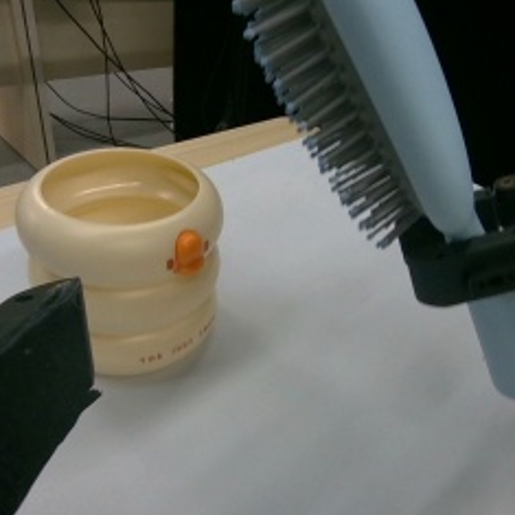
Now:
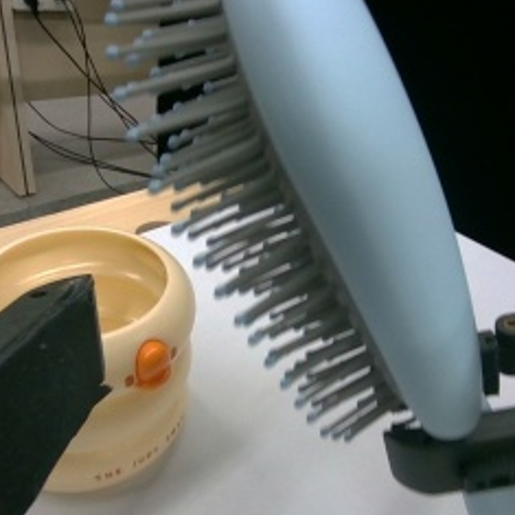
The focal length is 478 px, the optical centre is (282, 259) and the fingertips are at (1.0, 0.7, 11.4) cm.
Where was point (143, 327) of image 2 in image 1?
[178, 221]
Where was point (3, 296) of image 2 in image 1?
[63, 204]
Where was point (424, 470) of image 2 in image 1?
[436, 282]
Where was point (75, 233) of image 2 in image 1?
[116, 154]
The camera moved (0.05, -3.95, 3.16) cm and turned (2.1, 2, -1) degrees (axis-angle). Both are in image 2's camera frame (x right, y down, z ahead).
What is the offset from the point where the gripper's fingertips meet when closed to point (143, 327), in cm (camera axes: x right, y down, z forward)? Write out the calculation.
In image 1: (178, 221)
Lens distortion: small
With the camera's turn undone = (178, 221) rotated by (-2.1, -2, 1) degrees = (161, 236)
Shift in y = 236 − 327 = -91 px
Pixels from centre = 236 − 259 = -23 px
Depth = (focal length × move down − pixels from centre × move ahead) / shift = (478 × (-3.95) − (-23) × 3.16) / (-91) = (-1888.1 − (-72.68)) / (-91) = -1815.42 / (-91) = 19.9 cm
Right of the camera = (x − centre x) × depth / focal length = (143 − 282) × 19.9 / 478 = -5.8 cm
Down from the camera = (y − centre y) × depth / focal length = (327 − 259) × 19.9 / 478 = 2.8 cm
Offset = (right, down, depth) − fingertips = (-5.8, 2.8, 19.9) − (1.0, 0.7, 11.4) = (-6.8, 2.1, 8.5) cm
If I closed now, would that point be between the fingertips? no
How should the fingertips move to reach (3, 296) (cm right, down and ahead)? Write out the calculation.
In image 1: (63, 204)
Lens distortion: small
With the camera's turn undone = (63, 204) rotated by (-2.1, -2, 1) degrees = (44, 217)
Shift in y = 217 − 296 = -79 px
Pixels from centre = 217 − 259 = -42 px
Depth = (focal length × move down − pixels from centre × move ahead) / shift = (478 × (-3.95) − (-42) × 3.16) / (-79) = (-1888.1 − (-132.72)) / (-79) = -1755.38 / (-79) = 22.2 cm
Right of the camera ≈ -13.1 cm
Down from the camera ≈ 1.8 cm
Offset = (right, down, depth) − fingertips = (-13.1, 1.8, 22.2) − (1.0, 0.7, 11.4) = (-14.1, 1.1, 10.8) cm
If I closed now, would that point be between the fingertips? no
